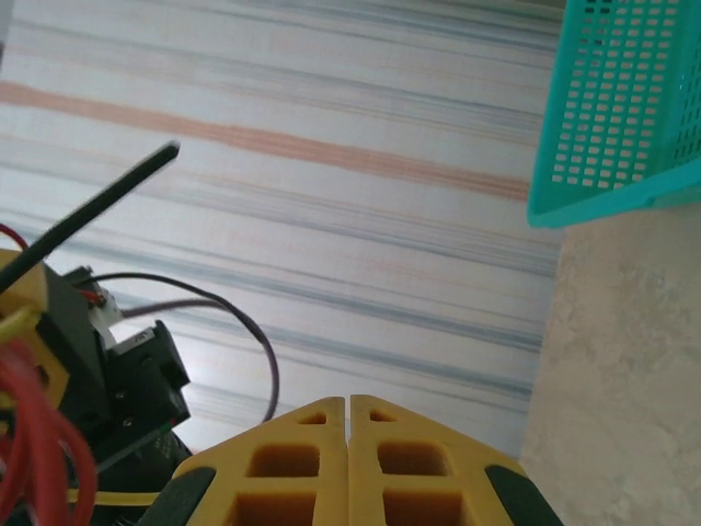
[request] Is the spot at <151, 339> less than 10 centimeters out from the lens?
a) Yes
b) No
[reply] b) No
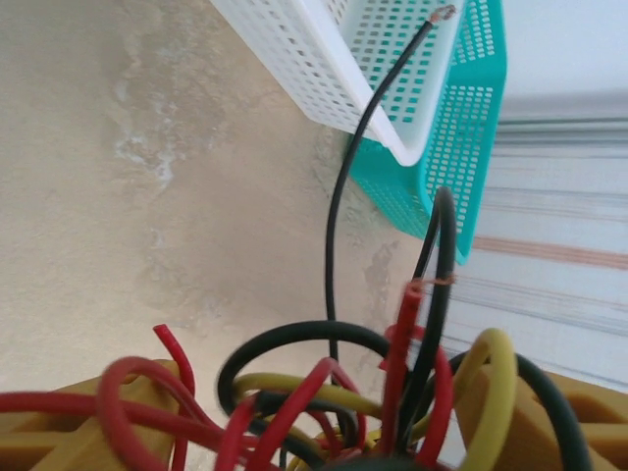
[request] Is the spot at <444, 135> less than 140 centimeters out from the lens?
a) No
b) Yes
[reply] b) Yes
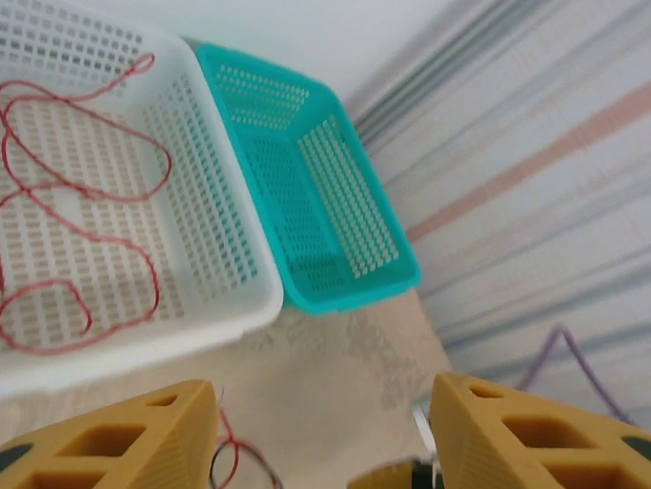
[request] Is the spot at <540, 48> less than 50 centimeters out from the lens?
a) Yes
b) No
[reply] b) No
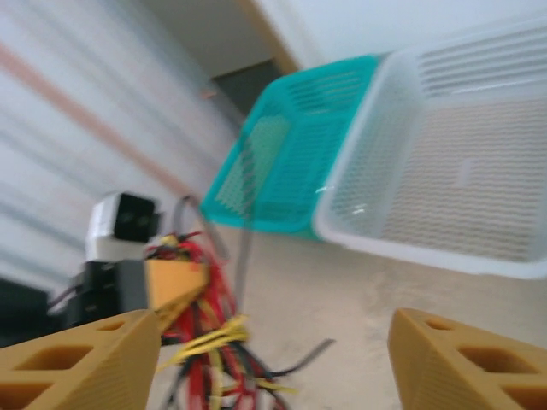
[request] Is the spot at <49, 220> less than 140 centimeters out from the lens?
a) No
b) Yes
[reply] b) Yes
